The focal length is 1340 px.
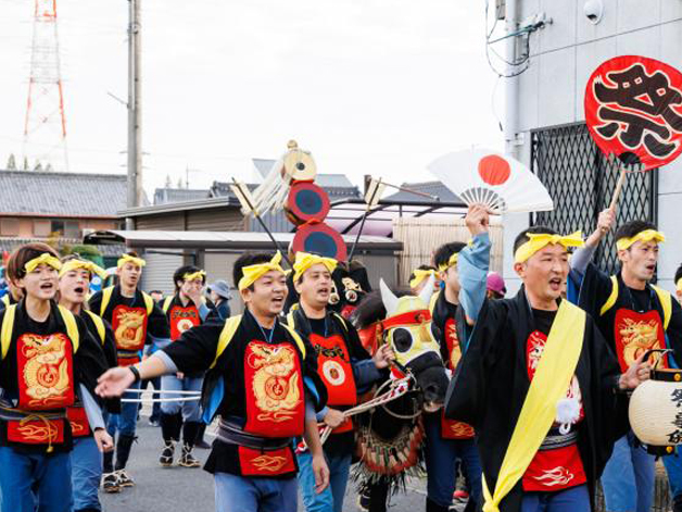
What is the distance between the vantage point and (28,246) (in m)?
7.27

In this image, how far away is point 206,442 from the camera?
15.5m

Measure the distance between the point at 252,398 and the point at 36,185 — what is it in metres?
69.6

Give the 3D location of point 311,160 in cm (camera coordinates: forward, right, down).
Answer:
(1025, -22, -72)

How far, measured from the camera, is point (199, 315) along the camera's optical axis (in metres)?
14.2

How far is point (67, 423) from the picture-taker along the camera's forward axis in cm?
715

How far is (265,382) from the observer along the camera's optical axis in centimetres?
635

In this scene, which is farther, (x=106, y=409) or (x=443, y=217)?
(x=443, y=217)

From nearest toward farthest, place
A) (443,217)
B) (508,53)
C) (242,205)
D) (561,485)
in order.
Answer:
(561,485), (242,205), (508,53), (443,217)

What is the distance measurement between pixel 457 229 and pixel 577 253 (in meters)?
21.8

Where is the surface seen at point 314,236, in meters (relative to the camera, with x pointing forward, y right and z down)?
(9.55, -0.19, -0.14)

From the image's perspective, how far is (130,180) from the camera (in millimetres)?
30554

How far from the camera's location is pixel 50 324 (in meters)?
7.27

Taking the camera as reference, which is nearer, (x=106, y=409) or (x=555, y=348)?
(x=555, y=348)

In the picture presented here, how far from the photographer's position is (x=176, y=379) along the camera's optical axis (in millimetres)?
15414

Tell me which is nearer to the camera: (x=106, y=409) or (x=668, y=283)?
(x=106, y=409)

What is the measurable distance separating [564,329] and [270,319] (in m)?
1.53

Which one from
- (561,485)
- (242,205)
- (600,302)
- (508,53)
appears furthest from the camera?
(508,53)

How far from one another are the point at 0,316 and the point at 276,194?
3745 mm

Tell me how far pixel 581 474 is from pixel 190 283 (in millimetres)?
8900

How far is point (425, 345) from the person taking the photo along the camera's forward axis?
788 centimetres

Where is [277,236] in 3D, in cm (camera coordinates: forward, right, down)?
(2553, -120, -36)

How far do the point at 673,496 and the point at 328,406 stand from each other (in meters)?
2.15
